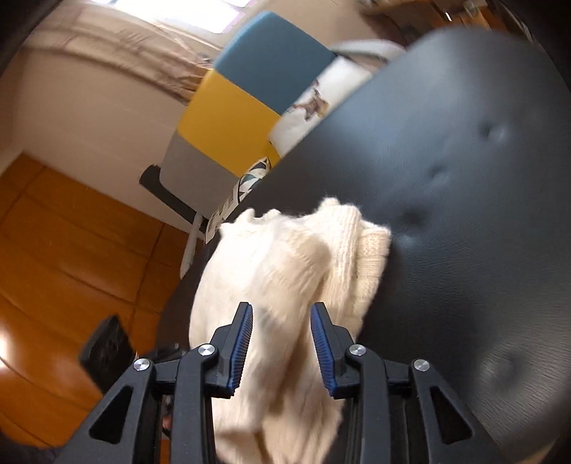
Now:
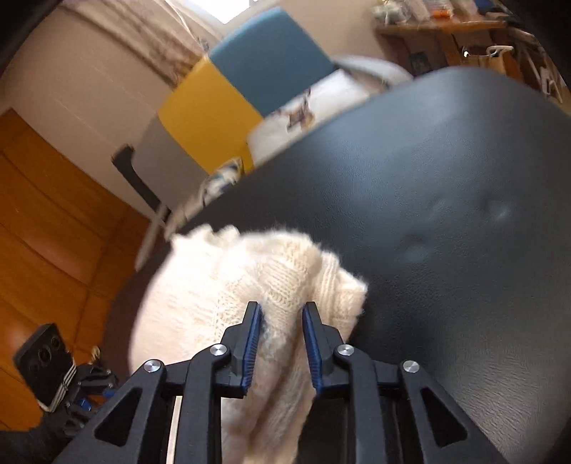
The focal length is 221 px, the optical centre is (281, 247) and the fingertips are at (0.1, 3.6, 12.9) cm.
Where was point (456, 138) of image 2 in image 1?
[454, 90]
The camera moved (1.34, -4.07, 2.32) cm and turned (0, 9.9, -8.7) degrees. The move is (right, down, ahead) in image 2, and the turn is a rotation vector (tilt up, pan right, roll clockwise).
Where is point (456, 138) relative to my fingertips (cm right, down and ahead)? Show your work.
Match in image 1: (454, 90)
Lens distortion: too large to triangulate
Depth ≈ 15.5 cm
Right of the camera ≈ 18.4 cm
Down from the camera ≈ -11.5 cm
From the fingertips = (right, down, depth) - fingertips = (18.4, -11.5, 15.5) - (0.1, 3.6, 12.9) = (18.3, -15.1, 2.6) cm
Between the fingers? no
